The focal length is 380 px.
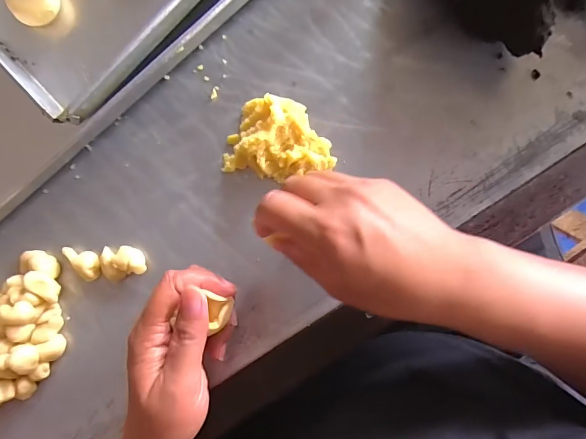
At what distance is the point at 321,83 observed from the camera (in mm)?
339

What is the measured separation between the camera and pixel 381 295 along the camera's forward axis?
0.760 feet

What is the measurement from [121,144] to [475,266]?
0.31m

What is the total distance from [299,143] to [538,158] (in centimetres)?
19.9

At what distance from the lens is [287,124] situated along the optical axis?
0.32m

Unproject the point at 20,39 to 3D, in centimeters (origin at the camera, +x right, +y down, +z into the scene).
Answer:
(-24.4, -16.2, 33.4)

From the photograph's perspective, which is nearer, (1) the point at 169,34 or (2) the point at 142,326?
(2) the point at 142,326

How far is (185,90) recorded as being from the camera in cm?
34.7

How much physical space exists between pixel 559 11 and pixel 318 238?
303 millimetres

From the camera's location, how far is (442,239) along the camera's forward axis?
0.772 ft

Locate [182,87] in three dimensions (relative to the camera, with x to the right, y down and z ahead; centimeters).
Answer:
(-10.3, -12.3, 34.8)

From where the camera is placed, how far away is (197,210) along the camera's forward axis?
34.0 centimetres

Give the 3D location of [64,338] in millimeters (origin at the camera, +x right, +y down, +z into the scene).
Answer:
(-207, 108, 339)

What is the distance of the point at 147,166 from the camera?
347 millimetres

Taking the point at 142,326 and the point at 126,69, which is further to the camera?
the point at 126,69

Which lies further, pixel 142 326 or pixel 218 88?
pixel 218 88

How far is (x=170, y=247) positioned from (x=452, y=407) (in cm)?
26.0

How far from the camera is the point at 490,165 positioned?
1.038ft

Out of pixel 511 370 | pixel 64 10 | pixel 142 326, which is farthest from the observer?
pixel 64 10

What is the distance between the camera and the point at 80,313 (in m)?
0.34

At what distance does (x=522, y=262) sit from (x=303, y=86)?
0.739 ft

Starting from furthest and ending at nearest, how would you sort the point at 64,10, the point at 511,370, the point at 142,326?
the point at 64,10, the point at 511,370, the point at 142,326

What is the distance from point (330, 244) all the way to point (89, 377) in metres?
0.27
